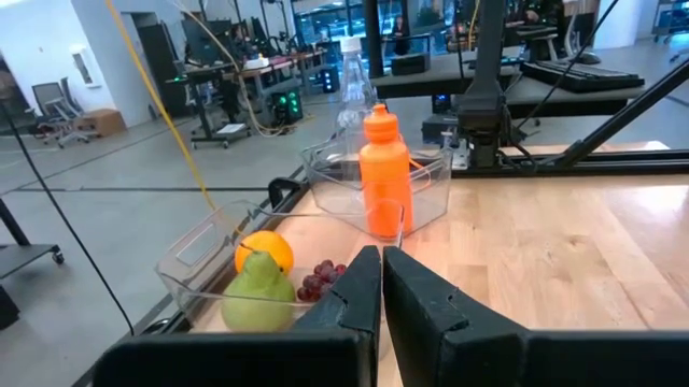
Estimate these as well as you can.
Actual length of the orange bottle seen at <383, 154>, please. Answer in inches. Answer: 7.7 inches or so.
What's the grasp width for the orange bottle seen at <383, 154>? Answer in inches. Answer: Just about 2.7 inches.
Figure out whether the orange bottle seen at <383, 154> or the green pear seen at <250, 315> is nearer the camera. Answer: Should be the green pear.
